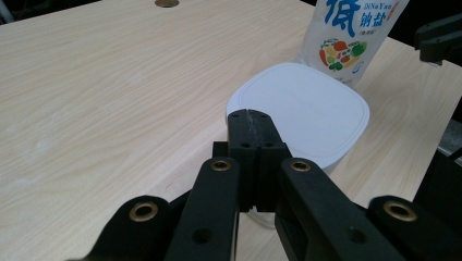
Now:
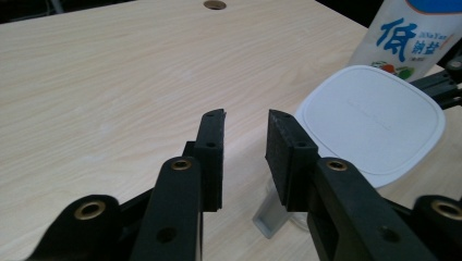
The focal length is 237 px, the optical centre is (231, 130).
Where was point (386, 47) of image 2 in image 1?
[334, 23]
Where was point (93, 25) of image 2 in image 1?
[30, 35]
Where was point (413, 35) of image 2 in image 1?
[358, 7]
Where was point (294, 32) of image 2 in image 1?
[251, 21]
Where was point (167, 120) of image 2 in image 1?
[114, 128]
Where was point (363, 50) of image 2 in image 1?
[313, 29]
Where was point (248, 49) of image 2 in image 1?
[203, 43]
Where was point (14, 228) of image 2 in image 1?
out of view
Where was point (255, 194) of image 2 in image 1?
hidden
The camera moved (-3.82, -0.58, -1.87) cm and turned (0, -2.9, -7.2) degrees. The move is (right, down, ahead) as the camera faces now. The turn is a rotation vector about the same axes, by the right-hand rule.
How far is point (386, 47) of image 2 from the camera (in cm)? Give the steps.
In image 1: (334, 23)
Lens distortion: small
With the camera's turn undone = (334, 23) rotated by (0, 2.9, 7.2) degrees = (362, 35)
Parallax in x = 362 - 386 = -24 px
Pixels from centre = 362 - 231 = 131 px
Depth = (focal length * move right - pixels from centre * move ahead) / parallax = (237 * (-3.82) - 131 * (-1.87)) / (-24) = (-905.34 - (-244.97)) / (-24) = -660.37 / (-24) = 27.5 cm
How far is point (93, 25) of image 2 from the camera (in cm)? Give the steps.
In image 1: (30, 35)
Lens distortion: small
With the camera's turn undone = (30, 35) rotated by (0, 2.9, 7.2) degrees = (62, 16)
Parallax in x = 62 - 93 = -31 px
Pixels from centre = 62 - 231 = -169 px
Depth = (focal length * move right - pixels from centre * move ahead) / parallax = (237 * (-3.82) - (-169) * (-1.87)) / (-31) = (-905.34 - 316.03) / (-31) = -1221.37 / (-31) = 39.4 cm
